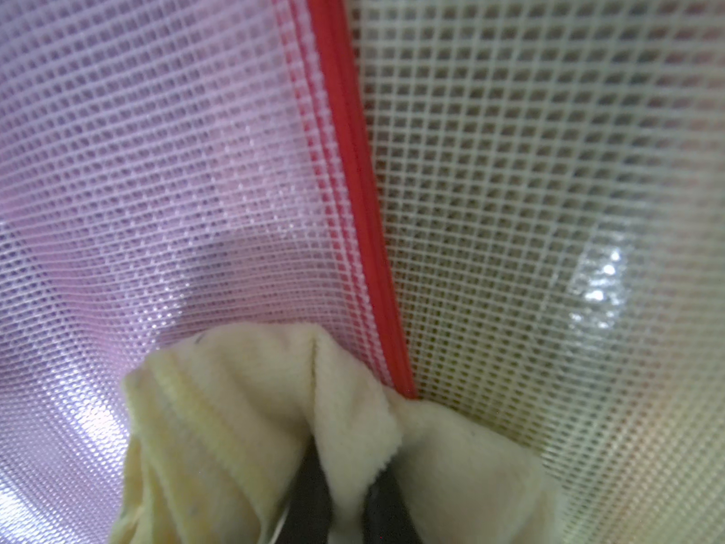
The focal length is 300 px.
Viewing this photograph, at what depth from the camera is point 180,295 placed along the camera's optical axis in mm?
84

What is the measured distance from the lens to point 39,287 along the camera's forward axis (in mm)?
92

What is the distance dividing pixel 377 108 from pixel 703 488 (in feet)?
0.408

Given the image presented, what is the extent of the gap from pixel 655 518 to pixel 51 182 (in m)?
0.190

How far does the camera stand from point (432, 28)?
0.055 meters

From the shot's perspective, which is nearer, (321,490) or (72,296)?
(321,490)

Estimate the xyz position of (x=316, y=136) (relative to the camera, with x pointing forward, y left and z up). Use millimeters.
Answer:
(62, 10, 26)

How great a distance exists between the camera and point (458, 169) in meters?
0.065

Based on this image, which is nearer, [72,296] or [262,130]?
[262,130]

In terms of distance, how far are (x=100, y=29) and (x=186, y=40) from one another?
0.78 inches

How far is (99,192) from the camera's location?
0.242 ft

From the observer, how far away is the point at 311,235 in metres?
0.072

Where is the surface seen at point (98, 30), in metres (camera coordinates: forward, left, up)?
(0.059, 0.055, 0.047)

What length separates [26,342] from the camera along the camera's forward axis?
10.2 cm

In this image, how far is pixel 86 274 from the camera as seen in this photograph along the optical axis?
0.086 meters

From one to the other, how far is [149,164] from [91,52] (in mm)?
23

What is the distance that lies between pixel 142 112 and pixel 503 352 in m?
0.102

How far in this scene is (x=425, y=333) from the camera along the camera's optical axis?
84 millimetres

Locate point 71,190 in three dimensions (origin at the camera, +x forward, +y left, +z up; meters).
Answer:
(0.074, 0.076, 0.020)

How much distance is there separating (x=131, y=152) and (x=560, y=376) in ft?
0.384

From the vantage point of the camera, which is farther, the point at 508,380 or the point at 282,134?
the point at 508,380
